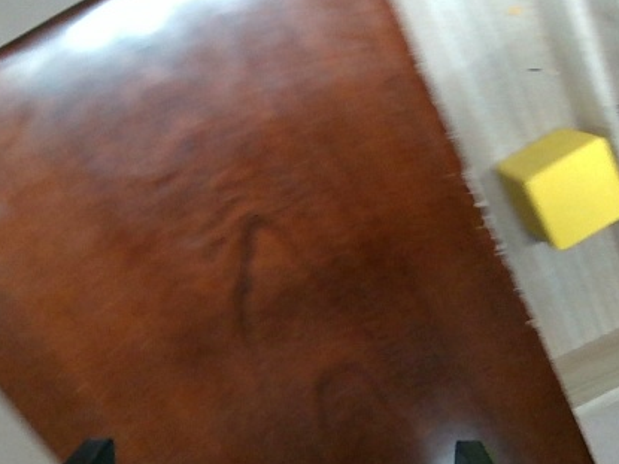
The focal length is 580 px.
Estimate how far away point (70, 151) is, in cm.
25.4
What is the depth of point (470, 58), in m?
0.341
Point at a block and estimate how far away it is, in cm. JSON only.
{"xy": [564, 184], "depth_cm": 31.7}
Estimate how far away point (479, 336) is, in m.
0.297
